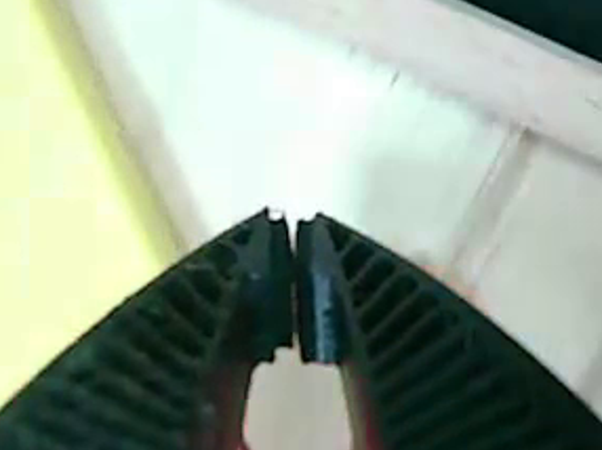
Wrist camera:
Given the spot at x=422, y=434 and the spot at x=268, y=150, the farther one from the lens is the spot at x=268, y=150.
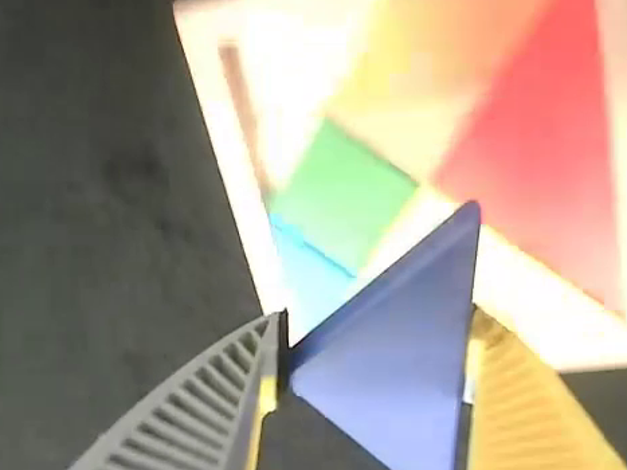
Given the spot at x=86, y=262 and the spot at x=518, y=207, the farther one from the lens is the spot at x=86, y=262.
